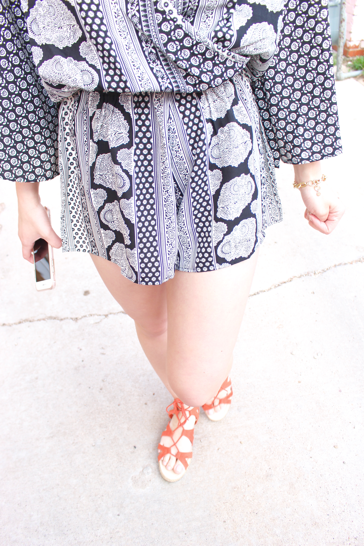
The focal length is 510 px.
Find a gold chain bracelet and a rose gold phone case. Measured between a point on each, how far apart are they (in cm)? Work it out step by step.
Gold chain bracelet: at (311, 183), depth ≈ 87.4 cm
Rose gold phone case: at (52, 279), depth ≈ 95.5 cm
Offset across the image ≈ 49.4 cm
Depth offset = 95.5 - 87.4 = 8.1 cm
Distance = √(offset across the image² + depth offset²) = √(49.4² + 8.1²) = 50.1 cm
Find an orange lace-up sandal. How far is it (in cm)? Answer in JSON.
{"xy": [171, 433], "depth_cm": 120.0}
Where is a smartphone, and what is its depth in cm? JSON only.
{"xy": [43, 263], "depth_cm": 95.3}
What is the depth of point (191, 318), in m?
0.87
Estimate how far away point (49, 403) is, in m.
1.32
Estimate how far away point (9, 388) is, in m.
1.36
